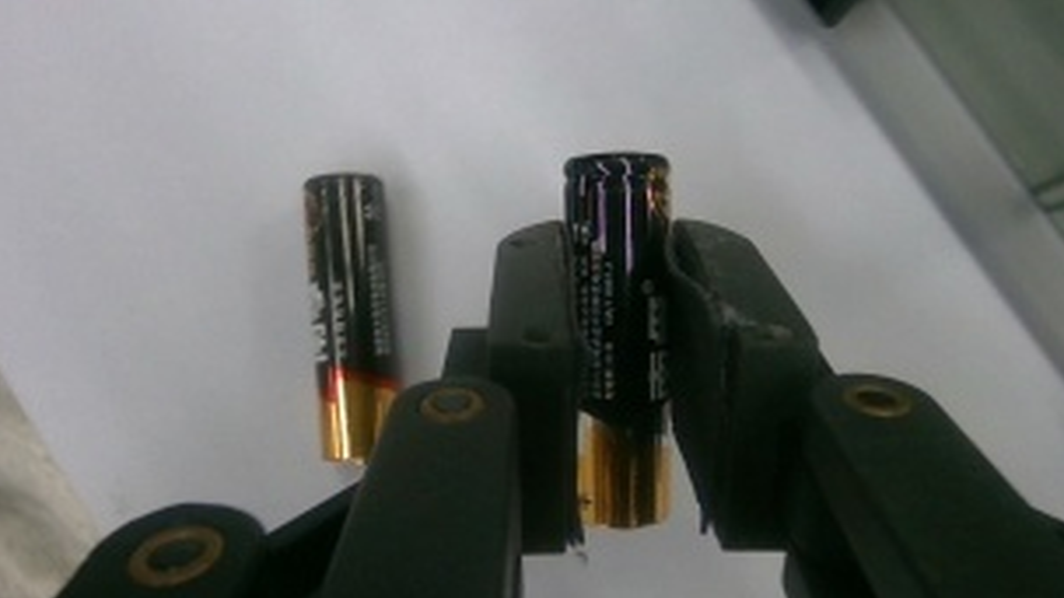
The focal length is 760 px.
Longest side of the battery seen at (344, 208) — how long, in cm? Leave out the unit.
4.9

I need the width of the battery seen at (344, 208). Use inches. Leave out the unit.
0.5

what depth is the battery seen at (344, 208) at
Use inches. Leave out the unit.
5.1

